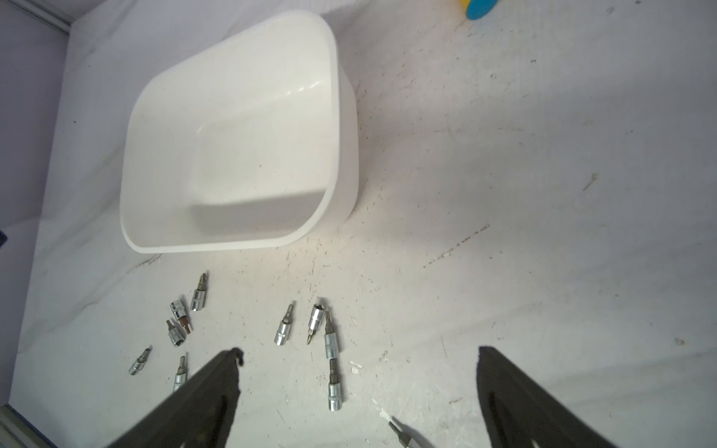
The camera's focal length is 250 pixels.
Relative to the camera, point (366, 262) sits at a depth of 21 centimetres.
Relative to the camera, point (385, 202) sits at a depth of 21 centimetres.
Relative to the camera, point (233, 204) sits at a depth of 28 centimetres.
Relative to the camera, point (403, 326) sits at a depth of 19 centimetres.
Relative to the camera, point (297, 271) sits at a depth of 24 centimetres.
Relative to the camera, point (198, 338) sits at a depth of 28 centimetres.
